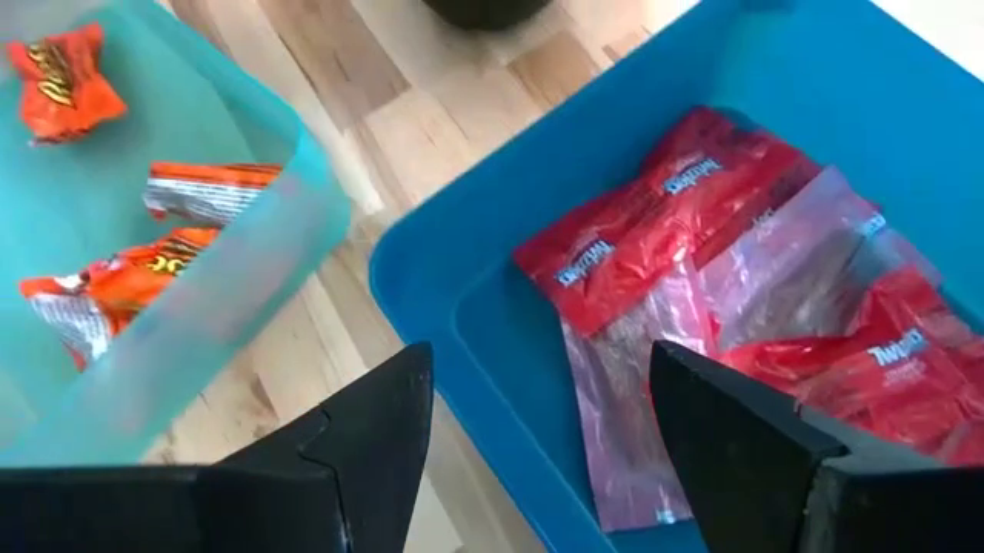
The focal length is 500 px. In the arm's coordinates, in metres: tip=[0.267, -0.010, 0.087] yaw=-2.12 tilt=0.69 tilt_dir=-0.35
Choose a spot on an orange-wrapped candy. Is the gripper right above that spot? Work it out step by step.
Orange-wrapped candy: at (69, 100)
Going straight down, the gripper lands at: (567, 396)
Offset right in the picture ≈ -0.252 m
Offset up in the picture ≈ 0.152 m
Picture right, in the arm's axes = (cos(yaw), sin(yaw)) = (cos(-2.12), sin(-2.12)) = (-0.522, -0.853)
Picture up, in the arm's axes = (-sin(yaw), cos(yaw)) = (0.853, -0.522)
Move = offset right * picture right + offset up * picture up = -0.252 * (-0.522, -0.853) + 0.152 * (0.853, -0.522) = (0.261, 0.136) m
Goal = tip + move = (0.267, -0.010) + (0.261, 0.136) = (0.528, 0.126) m
Distance to move = sqrt(0.261^2 + 0.136^2) = 0.294 m
Lined up (within 0.02 m)? 0.294 >= 0.02, so no
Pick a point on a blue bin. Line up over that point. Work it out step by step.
Blue bin: at (815, 63)
Going straight down, the gripper lands at: (567, 396)
Offset right in the picture ≈ 0.096 m
Offset up in the picture ≈ 0.114 m
Picture right, in the arm's axes = (cos(yaw), sin(yaw)) = (cos(-2.12), sin(-2.12)) = (-0.522, -0.853)
Picture up, in the arm's axes = (-sin(yaw), cos(yaw)) = (0.853, -0.522)
Move = offset right * picture right + offset up * picture up = 0.096 * (-0.522, -0.853) + 0.114 * (0.853, -0.522) = (0.047, -0.141) m
Goal = tip + move = (0.267, -0.010) + (0.047, -0.141) = (0.314, -0.151) m
Distance to move = sqrt(0.047^2 + (-0.141)^2) = 0.149 m
Lined up before the move (within 0.02 m)? 0.149 >= 0.02, so no
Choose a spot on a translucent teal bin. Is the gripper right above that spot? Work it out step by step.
Translucent teal bin: at (206, 117)
Going straight down, the gripper lands at: (567, 396)
Offset right in the picture ≈ -0.186 m
Offset up in the picture ≈ 0.147 m
Picture right, in the arm's axes = (cos(yaw), sin(yaw)) = (cos(-2.12), sin(-2.12)) = (-0.522, -0.853)
Picture up, in the arm's axes = (-sin(yaw), cos(yaw)) = (0.853, -0.522)
Move = offset right * picture right + offset up * picture up = -0.186 * (-0.522, -0.853) + 0.147 * (0.853, -0.522) = (0.222, 0.082) m
Goal = tip + move = (0.267, -0.010) + (0.222, 0.082) = (0.489, 0.072) m
Distance to move = sqrt(0.222^2 + 0.082^2) = 0.237 m
Lined up (within 0.02 m)? 0.237 >= 0.02, so no
